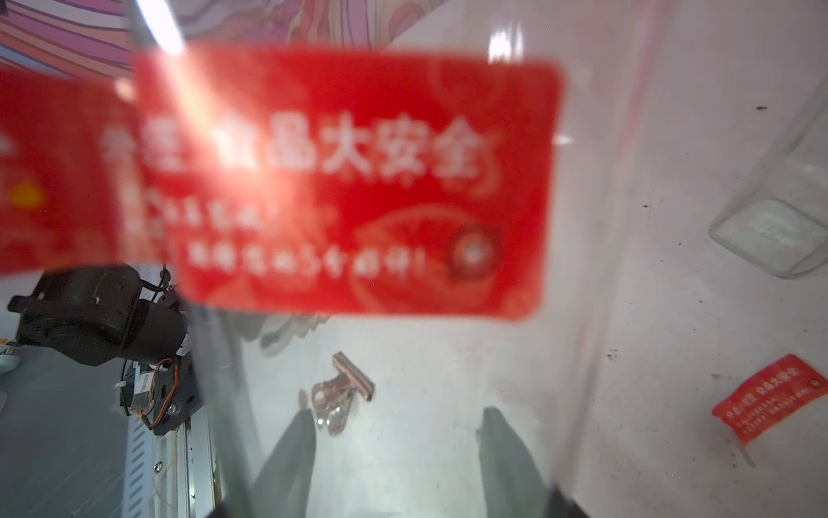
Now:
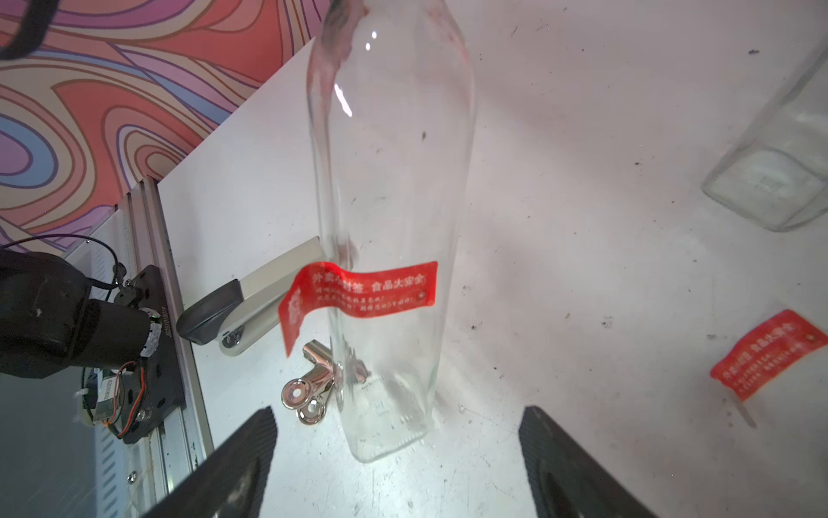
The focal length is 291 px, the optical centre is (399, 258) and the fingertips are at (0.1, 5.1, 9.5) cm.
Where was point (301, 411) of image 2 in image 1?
[326, 418]
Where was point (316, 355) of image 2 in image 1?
[341, 365]
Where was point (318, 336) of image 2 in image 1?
[344, 348]
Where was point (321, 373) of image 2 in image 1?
[343, 381]
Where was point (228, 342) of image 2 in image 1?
[264, 343]
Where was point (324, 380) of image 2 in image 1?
[346, 387]
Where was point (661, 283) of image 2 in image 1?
[666, 320]
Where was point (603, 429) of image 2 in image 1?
[605, 459]
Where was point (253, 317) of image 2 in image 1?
[286, 323]
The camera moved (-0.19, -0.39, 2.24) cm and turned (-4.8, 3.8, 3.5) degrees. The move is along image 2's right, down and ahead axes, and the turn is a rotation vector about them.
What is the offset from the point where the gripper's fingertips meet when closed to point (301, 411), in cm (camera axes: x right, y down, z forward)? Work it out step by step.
In image 1: (326, 418)
Lens distortion: small, but non-square pixels can throw off triangulation
Depth by eye ≈ 24.0 cm
Right of the camera ≈ -8.1 cm
Down from the camera ≈ 11.8 cm
From the fingertips = (right, down, depth) - fingertips = (-8.1, 11.8, 24.0) - (0.1, 5.1, 9.5) = (-8.2, 6.7, 14.5) cm
Is that point where the fingertips would close? no
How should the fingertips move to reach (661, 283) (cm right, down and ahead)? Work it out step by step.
In image 1: (666, 320)
Lens distortion: small
Corrected for the turn = (666, 320) rotated by (4.8, -3.8, -3.5) degrees = (632, 278)
Disparity in x = 632 - 661 = -29 px
Pixels from centre = 632 - 399 = 233 px
Depth = (focal length · move right - pixels from centre · move ahead) / disparity = (291 · (-0.19) - 233 · 2.24) / (-29) = (-55.29 - 521.92) / (-29) = -577.21 / (-29) = 19.9 cm
Right of the camera = (x - centre x) · depth / focal length = (661 - 399) · 19.9 / 291 = 17.9 cm
Down from the camera = (y - centre y) · depth / focal length = (283 - 258) · 19.9 / 291 = 1.7 cm
From the fingertips = (right, down, depth) - fingertips = (17.9, 1.7, 19.9) - (0.1, 5.1, 9.5) = (17.8, -3.4, 10.4) cm
Is that point where the fingertips would close? no
